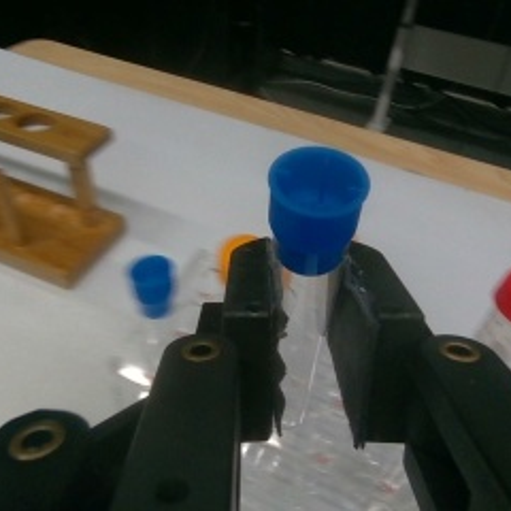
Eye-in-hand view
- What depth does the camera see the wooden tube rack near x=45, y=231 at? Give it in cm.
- 31.9 centimeters.
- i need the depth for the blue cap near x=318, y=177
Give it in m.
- 0.065 meters.
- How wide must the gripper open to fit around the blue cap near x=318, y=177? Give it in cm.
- 1.2 centimeters.
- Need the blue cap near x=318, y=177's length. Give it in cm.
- 1.9 centimeters.
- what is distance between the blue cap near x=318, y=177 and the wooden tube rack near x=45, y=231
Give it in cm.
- 29.7 centimeters.
